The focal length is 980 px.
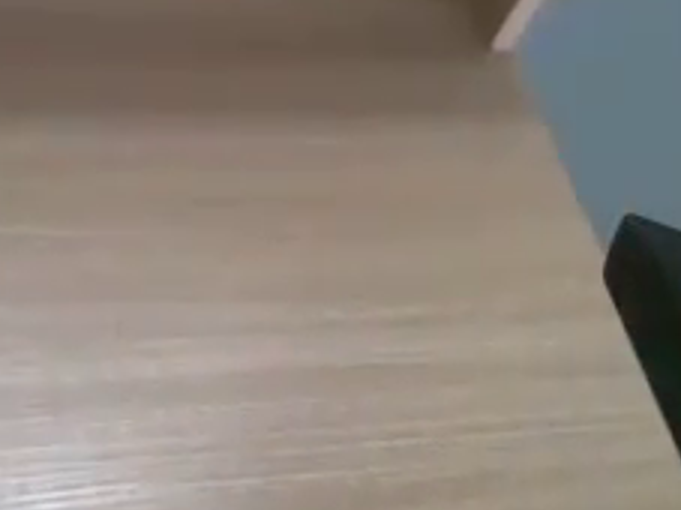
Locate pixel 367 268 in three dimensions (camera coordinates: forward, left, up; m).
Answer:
(0.545, -0.011, -0.008)

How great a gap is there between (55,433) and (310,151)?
233mm

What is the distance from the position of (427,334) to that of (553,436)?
0.081 m

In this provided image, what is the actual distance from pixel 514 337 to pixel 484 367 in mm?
29

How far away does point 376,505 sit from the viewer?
18.49 inches

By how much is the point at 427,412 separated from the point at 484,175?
0.168 m

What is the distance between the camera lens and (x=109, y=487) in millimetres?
427

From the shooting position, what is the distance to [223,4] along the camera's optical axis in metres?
0.629

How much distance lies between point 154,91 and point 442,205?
17.9cm

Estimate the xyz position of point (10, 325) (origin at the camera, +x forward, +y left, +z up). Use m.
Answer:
(0.452, 0.160, -0.034)

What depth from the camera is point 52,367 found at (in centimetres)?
44.7

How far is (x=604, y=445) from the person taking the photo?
53.4 cm

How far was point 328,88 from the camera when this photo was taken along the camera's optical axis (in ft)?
2.010

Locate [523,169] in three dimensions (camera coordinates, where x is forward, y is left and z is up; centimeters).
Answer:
(62.4, -10.5, 5.0)

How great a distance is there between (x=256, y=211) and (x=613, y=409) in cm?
21.5

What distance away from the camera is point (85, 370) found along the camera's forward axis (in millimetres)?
453

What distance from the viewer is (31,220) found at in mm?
488

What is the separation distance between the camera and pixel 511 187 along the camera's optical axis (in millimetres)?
614
